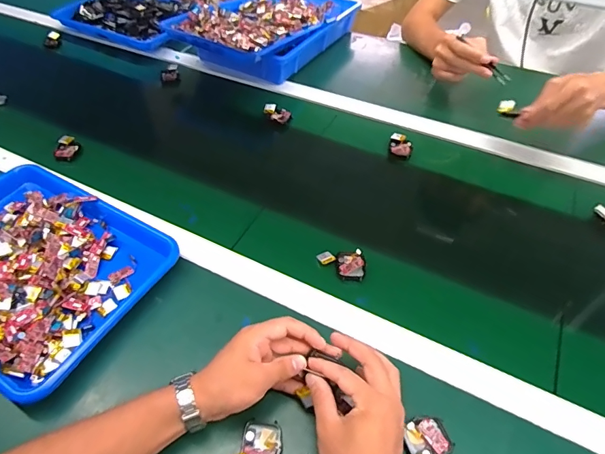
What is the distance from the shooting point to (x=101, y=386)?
437 mm

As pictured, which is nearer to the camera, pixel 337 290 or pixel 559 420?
pixel 559 420

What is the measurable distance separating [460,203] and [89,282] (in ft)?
2.786

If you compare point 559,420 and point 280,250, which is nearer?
point 559,420

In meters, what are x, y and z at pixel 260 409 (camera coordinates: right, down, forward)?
(-0.045, 0.189, 0.431)

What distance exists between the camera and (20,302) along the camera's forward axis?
46.3 cm

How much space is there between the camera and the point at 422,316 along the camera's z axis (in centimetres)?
52.7

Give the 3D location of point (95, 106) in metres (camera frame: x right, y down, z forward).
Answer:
(-0.984, -0.571, 1.921)

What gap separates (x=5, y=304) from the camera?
460mm

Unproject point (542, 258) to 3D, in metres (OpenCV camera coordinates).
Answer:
(0.538, 0.072, 1.007)

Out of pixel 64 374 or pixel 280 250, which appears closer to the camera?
pixel 64 374

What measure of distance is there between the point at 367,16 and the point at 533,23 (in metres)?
1.398

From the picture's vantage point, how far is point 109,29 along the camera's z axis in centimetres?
92.5

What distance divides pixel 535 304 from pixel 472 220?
0.242 m

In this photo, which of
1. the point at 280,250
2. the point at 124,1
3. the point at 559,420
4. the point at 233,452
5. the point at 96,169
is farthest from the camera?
the point at 124,1

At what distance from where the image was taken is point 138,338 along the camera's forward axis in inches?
18.65

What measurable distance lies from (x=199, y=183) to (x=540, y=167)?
1.941 ft

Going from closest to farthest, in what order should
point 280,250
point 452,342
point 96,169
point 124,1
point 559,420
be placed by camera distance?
point 559,420 → point 452,342 → point 280,250 → point 96,169 → point 124,1

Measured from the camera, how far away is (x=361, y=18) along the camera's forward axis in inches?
85.89

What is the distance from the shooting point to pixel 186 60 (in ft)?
3.003

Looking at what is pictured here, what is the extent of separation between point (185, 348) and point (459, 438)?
0.305 metres

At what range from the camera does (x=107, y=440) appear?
13.84 inches

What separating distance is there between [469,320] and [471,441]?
0.144 metres
